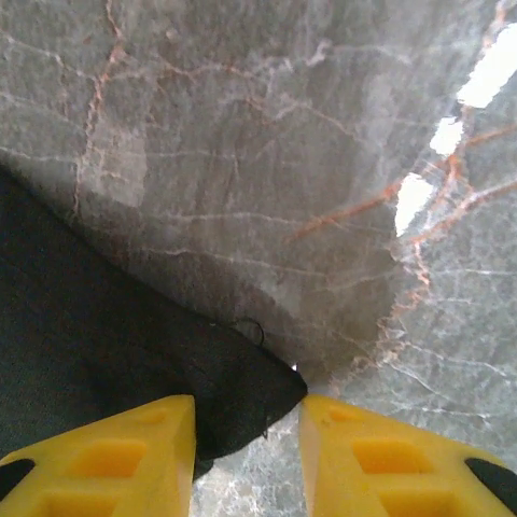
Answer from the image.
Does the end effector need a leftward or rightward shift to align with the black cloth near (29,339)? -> left
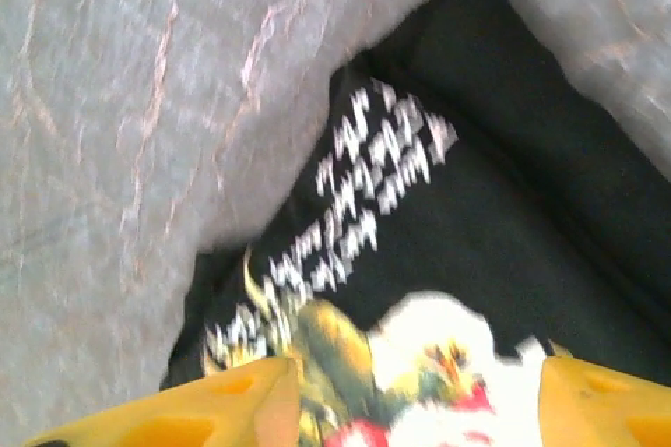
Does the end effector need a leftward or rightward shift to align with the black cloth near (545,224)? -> right
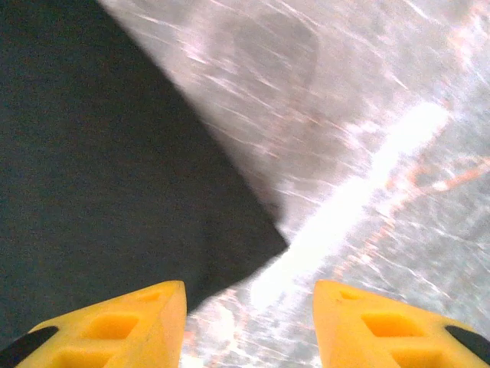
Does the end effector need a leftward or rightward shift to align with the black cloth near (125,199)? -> left
